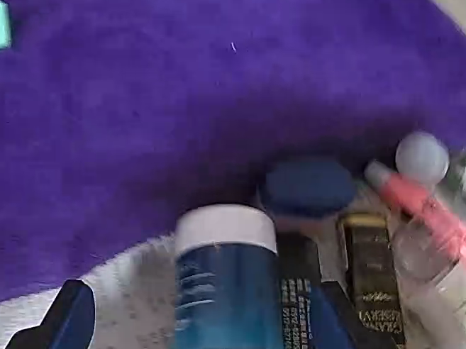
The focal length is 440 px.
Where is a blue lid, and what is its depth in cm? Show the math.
Pixel: (306, 186)
Edge pixels: (308, 157), (308, 219)
Span in pixels = 219 - 157 = 62 px
Physical span ≈ 2.2 cm
Depth = focal length · physical span / span in pixels = 440 · 2.2 / 62 = 15.6 cm
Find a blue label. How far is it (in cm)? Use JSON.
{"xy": [228, 324], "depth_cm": 12.3}
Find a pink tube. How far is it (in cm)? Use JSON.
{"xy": [437, 232], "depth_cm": 17.3}
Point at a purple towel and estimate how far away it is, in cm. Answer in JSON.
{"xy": [103, 125], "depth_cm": 19.3}
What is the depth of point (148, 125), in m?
0.20
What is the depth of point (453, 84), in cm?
22.2
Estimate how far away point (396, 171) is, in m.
0.19
